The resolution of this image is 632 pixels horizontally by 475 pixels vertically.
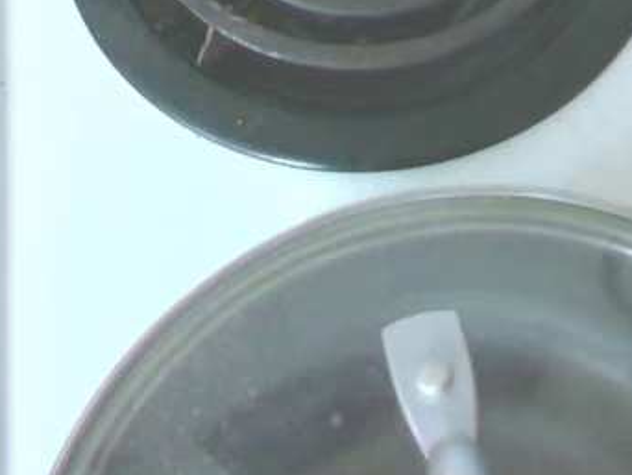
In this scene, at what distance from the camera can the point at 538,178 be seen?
0.911 feet

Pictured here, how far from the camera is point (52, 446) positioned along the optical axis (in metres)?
0.277

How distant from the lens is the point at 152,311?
0.281m

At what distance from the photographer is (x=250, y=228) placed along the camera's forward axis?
284 millimetres

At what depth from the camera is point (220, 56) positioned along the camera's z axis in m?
0.278

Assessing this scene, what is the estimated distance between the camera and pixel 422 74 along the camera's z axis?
0.897 feet

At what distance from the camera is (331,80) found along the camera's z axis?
274mm

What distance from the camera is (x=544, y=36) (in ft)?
0.908

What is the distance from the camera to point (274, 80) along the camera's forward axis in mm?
276
